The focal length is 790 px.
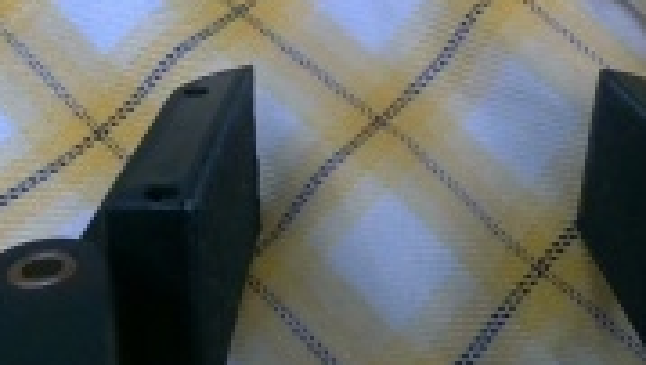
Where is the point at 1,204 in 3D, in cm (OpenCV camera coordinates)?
(-4.6, 0.3, 11.5)

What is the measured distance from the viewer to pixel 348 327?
104mm

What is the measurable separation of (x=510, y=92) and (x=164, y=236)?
0.064 meters

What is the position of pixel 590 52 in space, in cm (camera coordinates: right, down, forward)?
(4.0, -2.0, 11.5)

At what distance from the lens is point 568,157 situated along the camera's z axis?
111 millimetres

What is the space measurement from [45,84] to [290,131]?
0.132 ft

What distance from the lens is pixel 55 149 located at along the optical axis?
0.118 metres

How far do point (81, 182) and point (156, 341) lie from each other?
0.051 meters

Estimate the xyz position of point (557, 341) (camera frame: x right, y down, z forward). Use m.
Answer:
(0.030, 0.020, 0.103)

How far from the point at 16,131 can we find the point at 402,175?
58 mm

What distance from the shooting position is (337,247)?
0.353ft

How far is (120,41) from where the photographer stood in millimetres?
124

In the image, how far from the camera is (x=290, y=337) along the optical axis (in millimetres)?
104

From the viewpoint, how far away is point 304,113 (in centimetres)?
11.5

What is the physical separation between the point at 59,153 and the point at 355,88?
4.5cm

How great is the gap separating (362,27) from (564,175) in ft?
0.122

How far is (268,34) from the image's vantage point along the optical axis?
12.0 centimetres

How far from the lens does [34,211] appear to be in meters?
0.114
